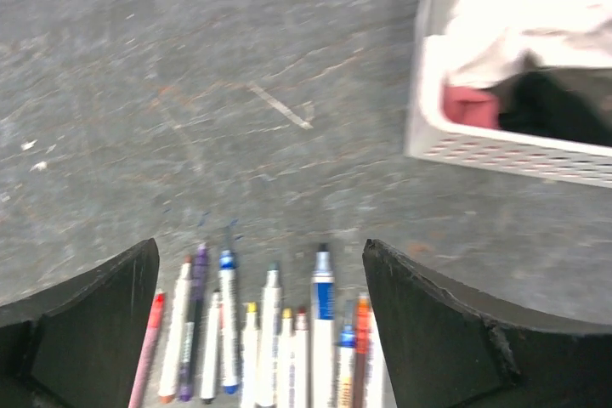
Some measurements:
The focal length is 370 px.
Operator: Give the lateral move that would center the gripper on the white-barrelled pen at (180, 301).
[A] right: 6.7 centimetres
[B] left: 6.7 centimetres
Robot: B
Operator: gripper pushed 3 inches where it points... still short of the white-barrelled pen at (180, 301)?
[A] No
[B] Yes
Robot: A
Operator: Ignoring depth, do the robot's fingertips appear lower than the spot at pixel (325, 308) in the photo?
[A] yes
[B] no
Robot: B
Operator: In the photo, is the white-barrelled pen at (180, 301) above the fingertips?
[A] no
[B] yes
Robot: A
